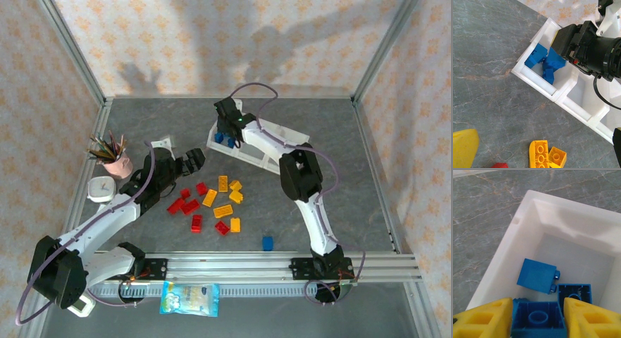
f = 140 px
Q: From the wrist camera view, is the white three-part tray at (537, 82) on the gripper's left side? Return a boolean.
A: true
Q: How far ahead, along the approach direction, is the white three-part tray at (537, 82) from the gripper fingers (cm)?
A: 20.4 cm
